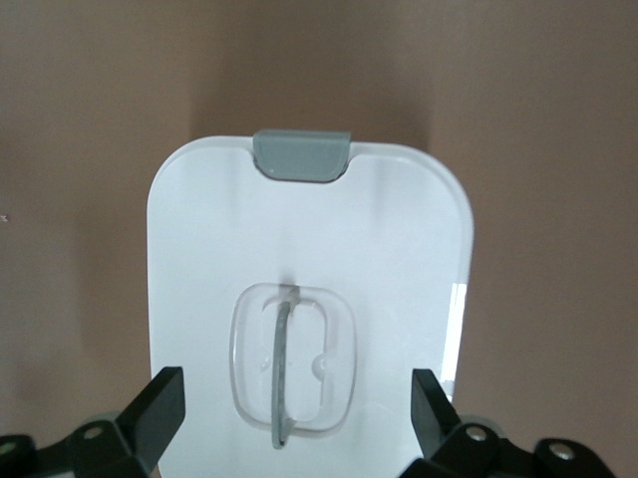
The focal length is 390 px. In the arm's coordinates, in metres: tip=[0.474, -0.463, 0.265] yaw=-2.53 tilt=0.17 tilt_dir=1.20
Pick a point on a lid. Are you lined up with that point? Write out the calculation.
Lid: pixel (306, 284)
Going straight down, the gripper lands at: (330, 300)
Offset right in the picture ≈ -0.017 m
Offset up in the picture ≈ 0.012 m
Picture right, in the arm's axes = (cos(yaw), sin(yaw)) = (cos(-2.53), sin(-2.53)) = (-0.819, -0.574)
Picture up, in the arm's axes = (-sin(yaw), cos(yaw)) = (0.574, -0.819)
Move = offset right × picture right + offset up × picture up = -0.017 × (-0.819, -0.574) + 0.012 × (0.574, -0.819) = (0.021, 0.000) m
Goal = tip + move = (0.474, -0.463) + (0.021, 0.000) = (0.495, -0.463) m
Length of the move = √(0.021² + 0.000²) = 0.021 m
Lined up (within 0.02 m)? 0.021 ≥ 0.02, so no
